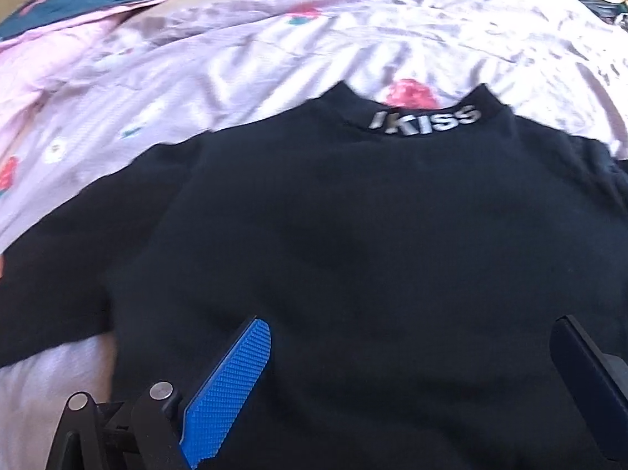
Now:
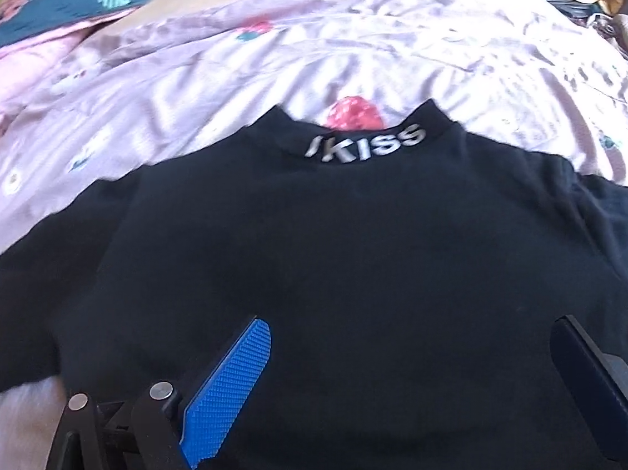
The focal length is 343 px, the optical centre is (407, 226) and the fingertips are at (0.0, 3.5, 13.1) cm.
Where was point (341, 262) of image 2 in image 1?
[409, 222]
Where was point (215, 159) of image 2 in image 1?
[282, 127]
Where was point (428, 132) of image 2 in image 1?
[483, 113]
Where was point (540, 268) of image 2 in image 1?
[586, 237]
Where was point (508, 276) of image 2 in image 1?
[559, 241]
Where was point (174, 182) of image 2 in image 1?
[240, 147]
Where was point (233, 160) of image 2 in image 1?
[300, 128]
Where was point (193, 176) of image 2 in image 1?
[260, 142]
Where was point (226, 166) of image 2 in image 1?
[294, 134]
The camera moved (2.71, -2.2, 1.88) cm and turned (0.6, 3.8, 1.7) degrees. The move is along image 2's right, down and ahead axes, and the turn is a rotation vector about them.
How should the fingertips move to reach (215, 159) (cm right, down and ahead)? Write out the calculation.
Match in image 1: (282, 127)
Lens distortion: too large to triangulate
Depth by eye: about 23.2 cm
Right of the camera: about -14.8 cm
Down from the camera: about -5.2 cm
From the fingertips = (right, down, depth) - fingertips = (-14.8, -5.2, 23.2) - (0.0, 3.5, 13.1) = (-14.8, -8.7, 10.1) cm
Would the fingertips close on that exact spot? no
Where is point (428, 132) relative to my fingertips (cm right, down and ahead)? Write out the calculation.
Match in image 1: (483, 113)
Lens distortion: too large to triangulate
Depth by eye: about 27.3 cm
Right of the camera: about 1.8 cm
Down from the camera: about -7.7 cm
From the fingertips = (right, down, depth) - fingertips = (1.8, -7.7, 27.3) - (0.0, 3.5, 13.1) = (1.8, -11.2, 14.2) cm
Would the fingertips close on that exact spot? no
